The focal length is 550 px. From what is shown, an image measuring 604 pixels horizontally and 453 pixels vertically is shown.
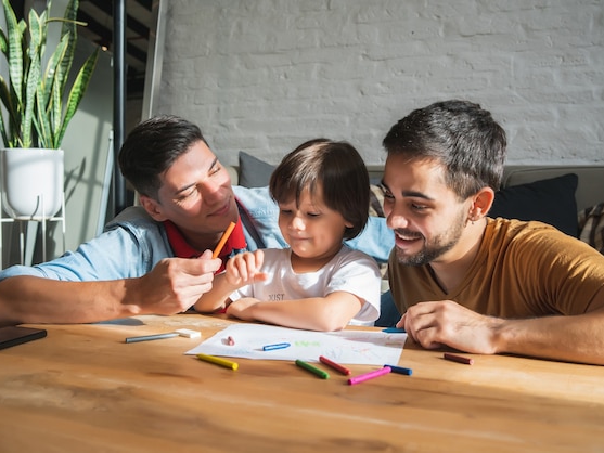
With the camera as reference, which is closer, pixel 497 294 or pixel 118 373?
pixel 118 373

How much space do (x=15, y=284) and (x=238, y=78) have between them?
2127 millimetres

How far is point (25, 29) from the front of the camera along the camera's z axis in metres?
2.85

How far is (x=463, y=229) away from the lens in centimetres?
117

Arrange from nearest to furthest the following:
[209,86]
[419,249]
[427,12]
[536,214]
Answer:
[419,249], [536,214], [427,12], [209,86]

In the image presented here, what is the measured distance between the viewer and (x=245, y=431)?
0.54 m

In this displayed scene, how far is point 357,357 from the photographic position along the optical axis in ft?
2.66

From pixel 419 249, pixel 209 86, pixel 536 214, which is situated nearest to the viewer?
pixel 419 249

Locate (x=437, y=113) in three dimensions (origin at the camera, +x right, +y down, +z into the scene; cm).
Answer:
(29, -24, 116)

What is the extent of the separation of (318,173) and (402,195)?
223 millimetres

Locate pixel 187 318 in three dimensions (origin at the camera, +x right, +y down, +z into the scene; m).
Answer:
(-0.24, 0.19, 1.13)

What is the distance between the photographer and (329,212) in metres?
1.25

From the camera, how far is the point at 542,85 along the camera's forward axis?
96.3 inches

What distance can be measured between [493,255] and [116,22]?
2038mm

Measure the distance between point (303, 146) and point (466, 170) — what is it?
1.32 ft

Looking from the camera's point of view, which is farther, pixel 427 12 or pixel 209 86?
pixel 209 86

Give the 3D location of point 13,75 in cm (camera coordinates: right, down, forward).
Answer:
(-132, -70, 254)

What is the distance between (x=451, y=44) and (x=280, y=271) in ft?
5.82

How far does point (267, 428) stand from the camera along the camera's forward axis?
546 millimetres

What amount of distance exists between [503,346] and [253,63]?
248 centimetres

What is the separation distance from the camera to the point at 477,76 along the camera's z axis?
8.35 ft

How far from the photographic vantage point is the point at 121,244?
1.48 metres

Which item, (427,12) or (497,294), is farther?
(427,12)
